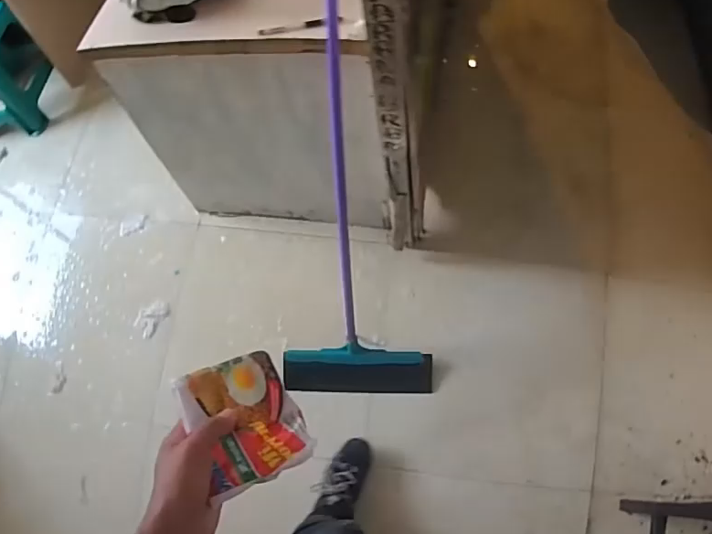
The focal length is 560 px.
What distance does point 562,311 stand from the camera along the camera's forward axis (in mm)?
1408

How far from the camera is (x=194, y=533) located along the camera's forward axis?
0.399m

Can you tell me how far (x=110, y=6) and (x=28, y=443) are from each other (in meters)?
1.298

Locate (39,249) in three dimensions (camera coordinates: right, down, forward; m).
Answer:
(-1.087, -0.081, 1.708)

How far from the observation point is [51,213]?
177.4 cm

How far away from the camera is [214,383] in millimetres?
482

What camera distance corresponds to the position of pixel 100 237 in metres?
1.681

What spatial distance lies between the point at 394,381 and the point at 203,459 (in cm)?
100.7

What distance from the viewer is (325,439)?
1.364 m

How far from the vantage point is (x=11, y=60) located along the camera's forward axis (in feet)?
5.526

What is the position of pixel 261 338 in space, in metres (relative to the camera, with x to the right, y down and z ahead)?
(-0.259, 0.194, 1.519)

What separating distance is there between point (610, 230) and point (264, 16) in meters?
1.070

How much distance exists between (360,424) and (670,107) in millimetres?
1387

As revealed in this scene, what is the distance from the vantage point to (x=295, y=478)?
4.262ft

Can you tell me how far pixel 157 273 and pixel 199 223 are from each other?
0.649 feet

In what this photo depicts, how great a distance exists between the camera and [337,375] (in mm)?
1405

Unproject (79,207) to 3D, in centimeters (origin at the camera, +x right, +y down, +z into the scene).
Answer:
(-93.8, -21.5, 173.6)

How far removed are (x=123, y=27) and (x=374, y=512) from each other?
1227mm
